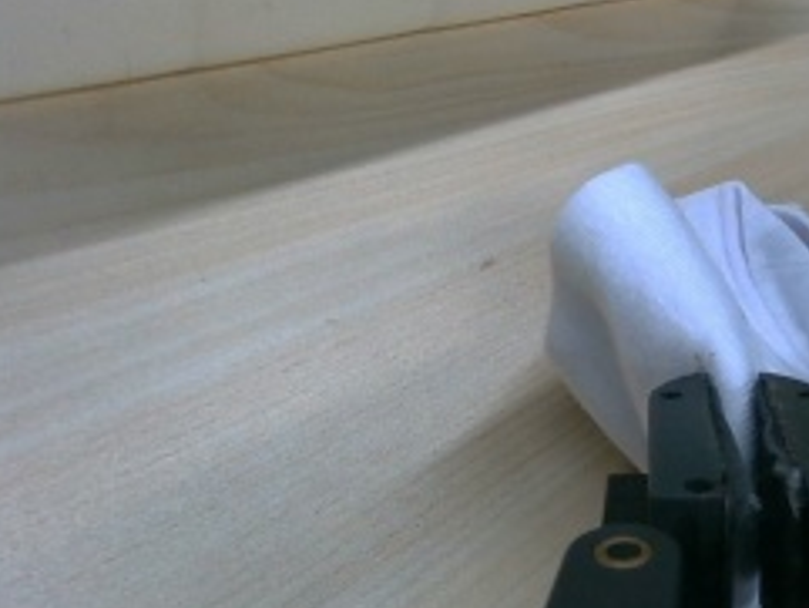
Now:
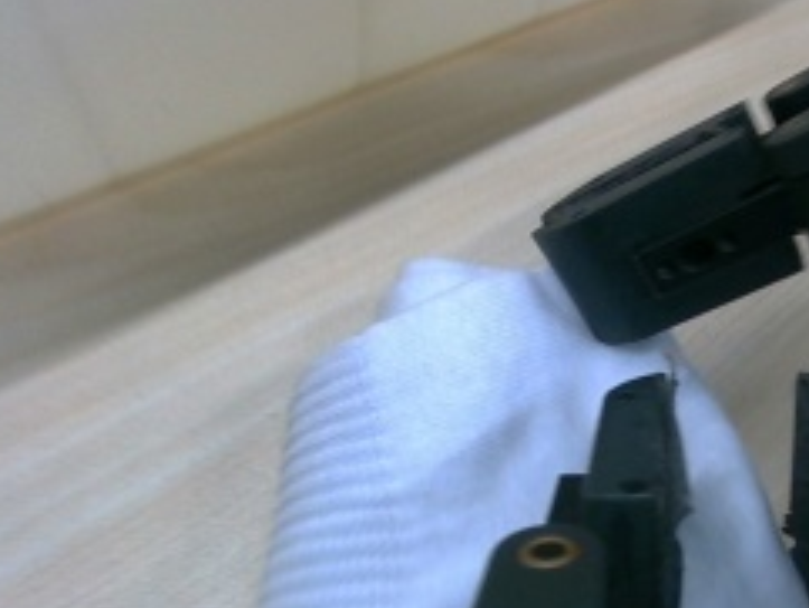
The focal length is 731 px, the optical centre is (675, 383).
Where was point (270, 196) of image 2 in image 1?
[335, 114]
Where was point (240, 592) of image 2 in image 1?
[296, 482]
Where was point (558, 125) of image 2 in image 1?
[598, 103]
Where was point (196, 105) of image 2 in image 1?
[291, 12]
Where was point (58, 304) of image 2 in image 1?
[127, 177]
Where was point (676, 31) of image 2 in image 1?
[701, 40]
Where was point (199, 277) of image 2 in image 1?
[266, 177]
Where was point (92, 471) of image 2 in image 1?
[157, 346]
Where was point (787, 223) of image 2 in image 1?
moved
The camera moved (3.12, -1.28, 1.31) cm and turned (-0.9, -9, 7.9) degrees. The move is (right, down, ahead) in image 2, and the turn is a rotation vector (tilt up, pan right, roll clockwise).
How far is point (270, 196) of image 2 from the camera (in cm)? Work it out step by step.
Same point in image 1: (335, 114)
Lens distortion: small
With the camera's turn undone = (335, 114) rotated by (0.9, 9, -7.9) degrees = (433, 157)
Disparity in x = 433 - 270 = 163 px
Pixels from centre = 433 - 675 = -242 px
Depth = (focal length * move right - pixels from centre * move ahead) / disparity = (731 * 3.12 - (-242) * 1.31) / 163 = (2280.72 - (-317.02)) / 163 = 2597.74 / 163 = 15.9 cm
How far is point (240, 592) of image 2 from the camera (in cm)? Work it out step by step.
Same point in image 1: (296, 482)
Lens distortion: small
With the camera's turn undone = (296, 482) rotated by (0.9, 9, -7.9) degrees = (447, 505)
Disparity in x = 447 - 240 = 207 px
Pixels from centre = 447 - 675 = -228 px
Depth = (focal length * move right - pixels from centre * move ahead) / disparity = (731 * 3.12 - (-228) * 1.31) / 207 = (2280.72 - (-298.68)) / 207 = 2579.4 / 207 = 12.5 cm
